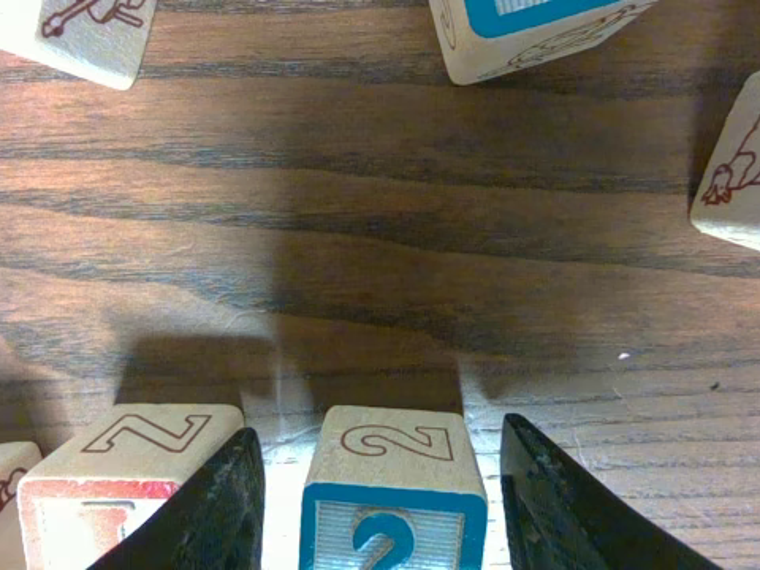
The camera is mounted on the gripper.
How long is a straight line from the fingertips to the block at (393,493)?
About 1.8 centimeters from the block at (393,493).
